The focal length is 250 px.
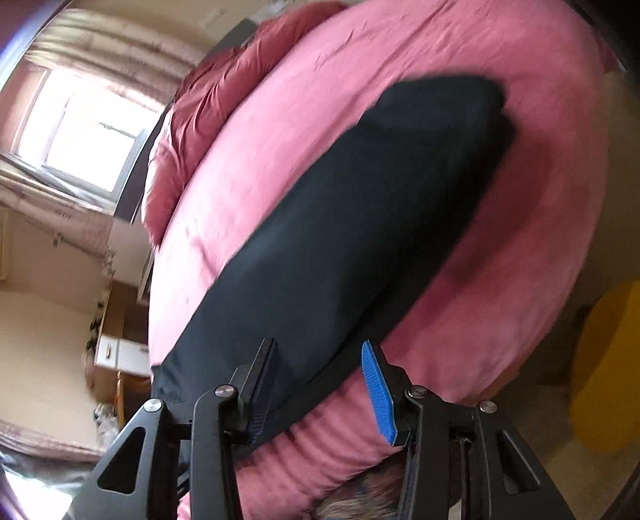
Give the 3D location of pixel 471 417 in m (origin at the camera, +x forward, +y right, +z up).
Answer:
(0.062, 0.052, -0.047)

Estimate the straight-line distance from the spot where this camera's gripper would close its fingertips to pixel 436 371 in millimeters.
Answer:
72

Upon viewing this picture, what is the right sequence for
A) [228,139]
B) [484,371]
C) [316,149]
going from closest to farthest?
[484,371] → [316,149] → [228,139]

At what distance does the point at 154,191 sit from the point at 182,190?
157 millimetres

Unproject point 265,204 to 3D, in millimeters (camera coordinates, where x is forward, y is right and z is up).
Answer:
(329, -71, 102)

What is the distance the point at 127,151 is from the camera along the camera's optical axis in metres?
1.401

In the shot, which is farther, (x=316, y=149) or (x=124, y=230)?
(x=124, y=230)

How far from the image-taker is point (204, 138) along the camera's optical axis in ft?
3.050

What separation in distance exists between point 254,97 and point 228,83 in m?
0.308

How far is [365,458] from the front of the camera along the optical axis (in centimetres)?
14.2

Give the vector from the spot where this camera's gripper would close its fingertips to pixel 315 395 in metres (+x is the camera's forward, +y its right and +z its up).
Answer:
(0.049, -0.002, -0.055)

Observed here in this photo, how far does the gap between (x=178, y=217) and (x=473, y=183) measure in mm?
987

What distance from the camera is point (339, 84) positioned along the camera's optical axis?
0.314 metres

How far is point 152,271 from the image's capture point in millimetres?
1631

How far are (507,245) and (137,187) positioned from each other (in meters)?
2.090

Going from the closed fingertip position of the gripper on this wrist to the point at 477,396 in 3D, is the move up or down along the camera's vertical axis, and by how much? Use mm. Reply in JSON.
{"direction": "down", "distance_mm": 31}

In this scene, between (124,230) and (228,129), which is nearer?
(228,129)

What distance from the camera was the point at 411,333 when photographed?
145 mm

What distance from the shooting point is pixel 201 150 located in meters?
0.954

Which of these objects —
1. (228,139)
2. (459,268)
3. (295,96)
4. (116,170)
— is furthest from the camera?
(116,170)

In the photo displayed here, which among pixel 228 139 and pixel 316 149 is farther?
pixel 228 139

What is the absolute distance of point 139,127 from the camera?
4.351ft

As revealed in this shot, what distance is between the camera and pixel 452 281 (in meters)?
0.135

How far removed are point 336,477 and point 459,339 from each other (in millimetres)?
148

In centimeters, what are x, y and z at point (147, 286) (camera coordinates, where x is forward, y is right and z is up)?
(168.0, -138.4, -6.9)

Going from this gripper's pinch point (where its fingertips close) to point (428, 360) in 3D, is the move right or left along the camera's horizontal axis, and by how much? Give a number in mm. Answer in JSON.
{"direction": "right", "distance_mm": 66}

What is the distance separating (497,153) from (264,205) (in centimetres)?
28.9
